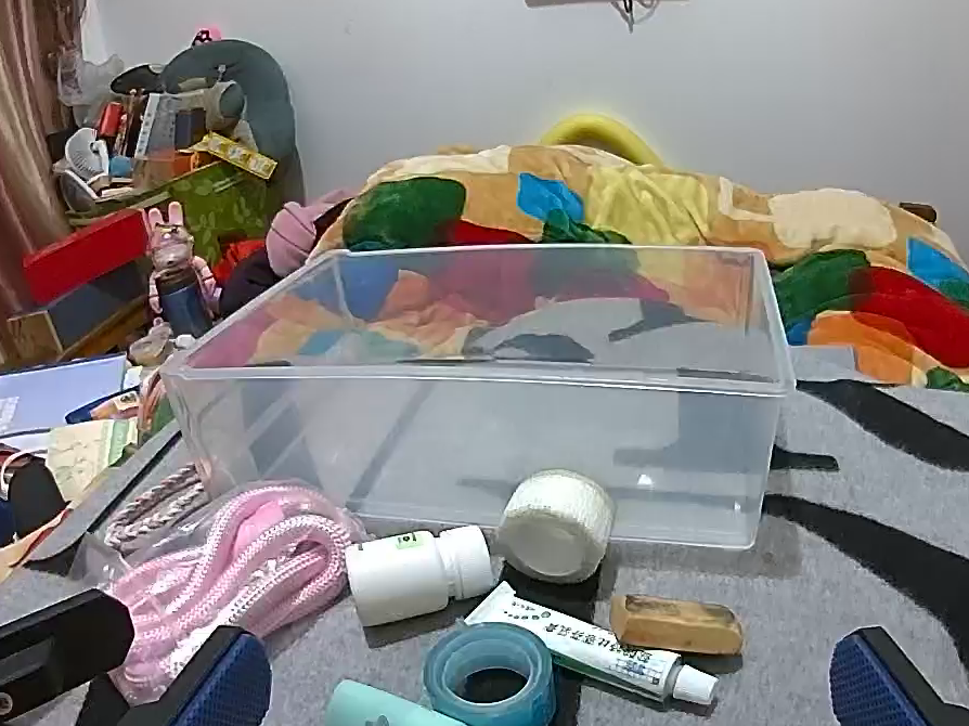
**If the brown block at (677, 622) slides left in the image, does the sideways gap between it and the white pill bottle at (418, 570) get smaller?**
Yes

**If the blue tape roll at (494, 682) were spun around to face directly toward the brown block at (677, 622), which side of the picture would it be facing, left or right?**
Right

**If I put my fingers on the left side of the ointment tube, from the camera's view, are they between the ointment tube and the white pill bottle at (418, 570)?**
Yes

